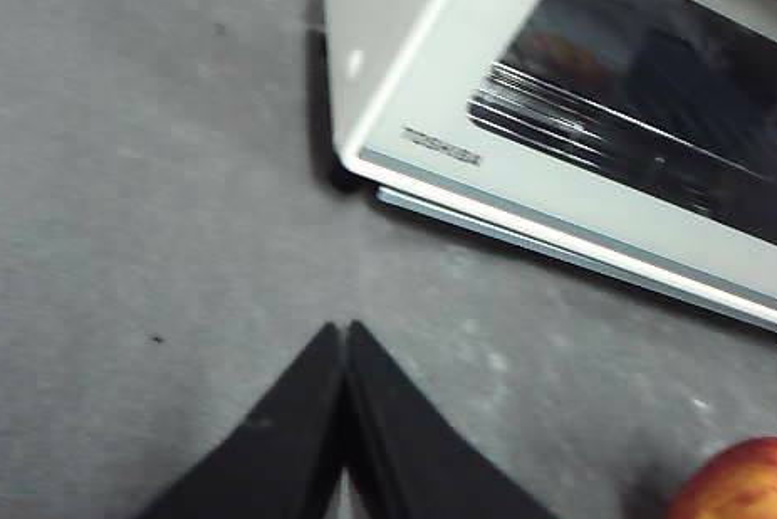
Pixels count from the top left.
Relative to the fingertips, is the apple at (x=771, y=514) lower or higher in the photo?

In the photo, the apple at (x=771, y=514) appears lower than the fingertips.

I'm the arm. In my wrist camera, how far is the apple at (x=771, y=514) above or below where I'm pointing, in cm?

I'd say 12.2 centimeters down.

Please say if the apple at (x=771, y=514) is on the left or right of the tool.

The apple at (x=771, y=514)? right.

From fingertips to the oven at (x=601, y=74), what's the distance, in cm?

Roughly 24.5 centimeters.

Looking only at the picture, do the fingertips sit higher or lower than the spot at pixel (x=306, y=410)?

The fingertips are higher in the picture.

